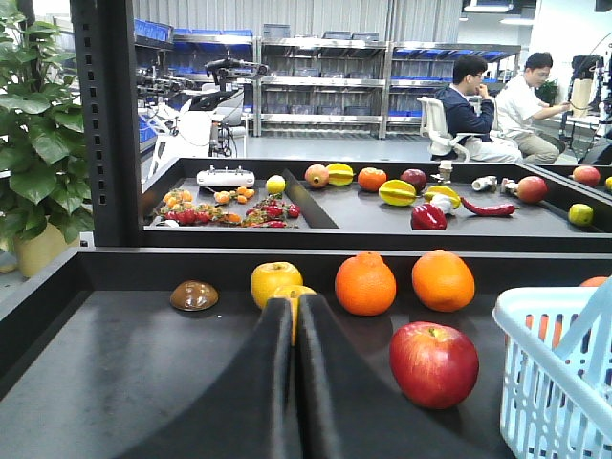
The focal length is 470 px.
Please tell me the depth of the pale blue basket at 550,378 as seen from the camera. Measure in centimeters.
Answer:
About 38.2 centimeters.
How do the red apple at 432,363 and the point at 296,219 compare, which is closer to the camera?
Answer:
The red apple at 432,363 is the nearer one.
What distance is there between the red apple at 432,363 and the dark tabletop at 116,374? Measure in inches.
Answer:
I get 14.8 inches.
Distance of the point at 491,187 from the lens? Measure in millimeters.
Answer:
That's 1535 millimeters.
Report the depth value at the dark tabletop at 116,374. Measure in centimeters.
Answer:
Its depth is about 58.0 centimeters.
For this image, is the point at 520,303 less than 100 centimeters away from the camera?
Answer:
yes
